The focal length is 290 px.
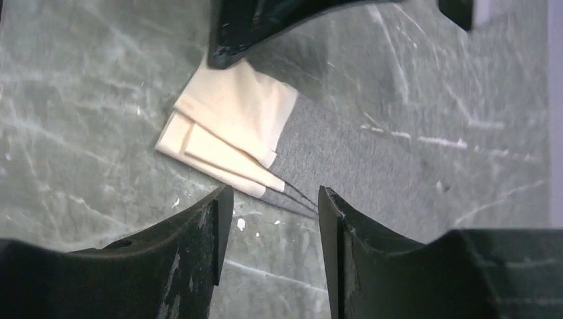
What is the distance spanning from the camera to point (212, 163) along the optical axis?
0.183 m

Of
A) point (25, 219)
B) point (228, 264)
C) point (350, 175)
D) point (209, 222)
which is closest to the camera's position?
point (209, 222)

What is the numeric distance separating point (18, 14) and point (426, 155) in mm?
342

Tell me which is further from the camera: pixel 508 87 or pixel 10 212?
pixel 508 87

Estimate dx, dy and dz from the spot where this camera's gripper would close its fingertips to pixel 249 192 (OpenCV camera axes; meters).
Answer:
(-0.020, 0.005, 0.049)

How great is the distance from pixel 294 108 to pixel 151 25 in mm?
105

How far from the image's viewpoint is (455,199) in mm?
341

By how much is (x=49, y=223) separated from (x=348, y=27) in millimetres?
261

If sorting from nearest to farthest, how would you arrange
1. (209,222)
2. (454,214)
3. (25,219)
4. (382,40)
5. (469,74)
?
(209,222) < (25,219) < (382,40) < (454,214) < (469,74)

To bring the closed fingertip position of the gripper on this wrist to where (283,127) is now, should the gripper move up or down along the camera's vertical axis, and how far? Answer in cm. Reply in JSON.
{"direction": "up", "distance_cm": 4.0}

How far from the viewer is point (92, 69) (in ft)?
0.522

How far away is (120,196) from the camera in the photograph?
0.538ft

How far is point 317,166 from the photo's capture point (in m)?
0.226

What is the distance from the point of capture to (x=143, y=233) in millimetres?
89

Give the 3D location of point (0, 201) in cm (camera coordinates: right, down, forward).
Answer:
(-13.8, 2.1, 13.8)

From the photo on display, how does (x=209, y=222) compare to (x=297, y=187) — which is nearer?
(x=209, y=222)

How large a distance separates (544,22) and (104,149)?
698mm

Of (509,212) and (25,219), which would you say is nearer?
(25,219)

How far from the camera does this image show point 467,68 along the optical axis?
1.202 feet

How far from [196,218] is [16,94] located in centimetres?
12.2

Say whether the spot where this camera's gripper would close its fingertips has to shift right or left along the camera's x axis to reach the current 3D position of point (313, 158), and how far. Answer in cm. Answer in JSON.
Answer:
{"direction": "right", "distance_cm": 2.7}

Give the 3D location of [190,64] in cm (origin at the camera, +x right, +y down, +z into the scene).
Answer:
(-6.3, -6.1, 18.7)

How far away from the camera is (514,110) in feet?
1.425

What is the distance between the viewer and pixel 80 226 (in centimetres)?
15.3

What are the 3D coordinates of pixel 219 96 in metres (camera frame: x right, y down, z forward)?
(-0.043, -0.040, 0.185)

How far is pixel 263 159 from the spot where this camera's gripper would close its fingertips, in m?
0.054

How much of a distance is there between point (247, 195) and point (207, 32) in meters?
0.115
